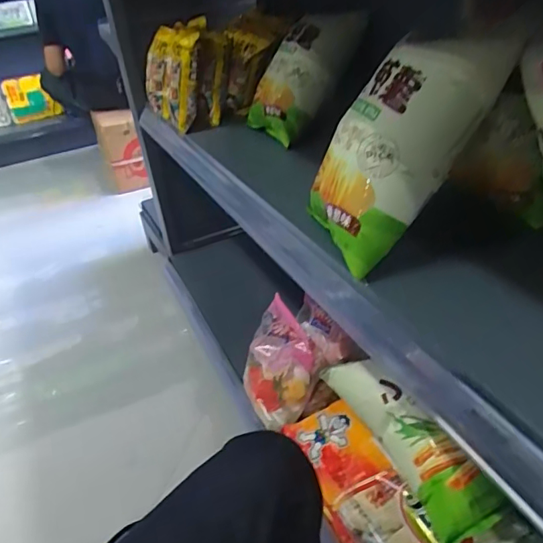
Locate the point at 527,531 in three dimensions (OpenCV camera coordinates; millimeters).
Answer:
(293, 297, 584)

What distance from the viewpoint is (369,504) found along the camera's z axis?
2.042 feet

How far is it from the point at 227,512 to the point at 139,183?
257.2 cm

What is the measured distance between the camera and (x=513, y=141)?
54.5 cm

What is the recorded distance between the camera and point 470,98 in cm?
46.0

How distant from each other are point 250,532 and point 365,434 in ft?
1.18

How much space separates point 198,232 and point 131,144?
0.98 m

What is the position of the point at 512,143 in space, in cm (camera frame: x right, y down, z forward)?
(25.7, -13.7, 54.6)

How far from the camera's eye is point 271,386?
2.861 ft

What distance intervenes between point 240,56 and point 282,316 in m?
0.57

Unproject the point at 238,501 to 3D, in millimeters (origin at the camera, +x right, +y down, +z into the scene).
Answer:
(-26, 183, 407)

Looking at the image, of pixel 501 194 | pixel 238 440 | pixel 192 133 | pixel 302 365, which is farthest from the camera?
pixel 192 133

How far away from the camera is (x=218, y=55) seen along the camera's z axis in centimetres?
102.6

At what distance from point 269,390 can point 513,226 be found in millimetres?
476

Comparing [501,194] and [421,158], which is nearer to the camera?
[421,158]

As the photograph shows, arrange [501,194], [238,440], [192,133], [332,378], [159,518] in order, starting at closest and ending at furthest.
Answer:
[159,518] < [238,440] < [501,194] < [332,378] < [192,133]

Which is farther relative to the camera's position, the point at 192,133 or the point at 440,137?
the point at 192,133

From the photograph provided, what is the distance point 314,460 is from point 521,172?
1.470 feet

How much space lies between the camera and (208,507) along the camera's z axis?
413 millimetres

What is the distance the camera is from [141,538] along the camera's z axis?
40.7 centimetres

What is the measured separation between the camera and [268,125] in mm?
922

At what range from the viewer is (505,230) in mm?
591
